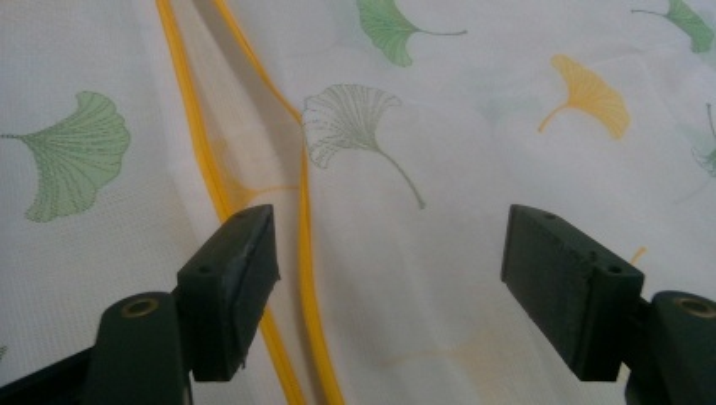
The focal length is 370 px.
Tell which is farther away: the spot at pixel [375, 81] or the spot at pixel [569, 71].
The spot at pixel [569, 71]
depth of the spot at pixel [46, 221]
13 centimeters
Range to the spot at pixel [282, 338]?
13 centimeters
